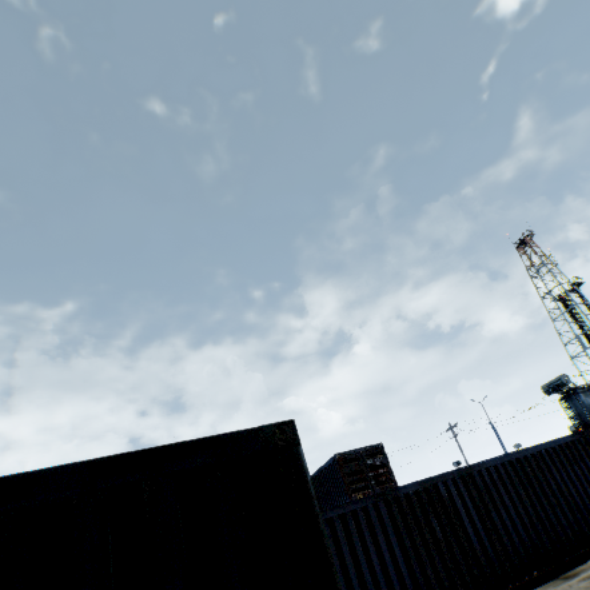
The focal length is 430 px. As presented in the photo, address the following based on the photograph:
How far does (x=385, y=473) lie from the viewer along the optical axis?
19.3 m

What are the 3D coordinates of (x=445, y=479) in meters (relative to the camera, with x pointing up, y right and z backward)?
(-4.80, 3.84, -10.34)

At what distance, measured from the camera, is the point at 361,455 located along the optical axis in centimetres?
1961

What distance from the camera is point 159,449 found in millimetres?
2686

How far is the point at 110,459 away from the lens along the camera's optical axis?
8.47ft

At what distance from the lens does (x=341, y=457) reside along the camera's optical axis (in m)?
19.3

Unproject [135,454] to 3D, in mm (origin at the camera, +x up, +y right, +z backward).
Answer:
(-999, -968, -2632)

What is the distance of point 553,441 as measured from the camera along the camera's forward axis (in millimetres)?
12009

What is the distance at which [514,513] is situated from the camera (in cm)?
1029

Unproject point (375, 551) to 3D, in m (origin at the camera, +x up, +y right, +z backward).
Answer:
(-5.72, 1.78, -8.91)

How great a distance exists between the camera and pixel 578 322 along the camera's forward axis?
202 feet

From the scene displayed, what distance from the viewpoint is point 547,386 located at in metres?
26.7
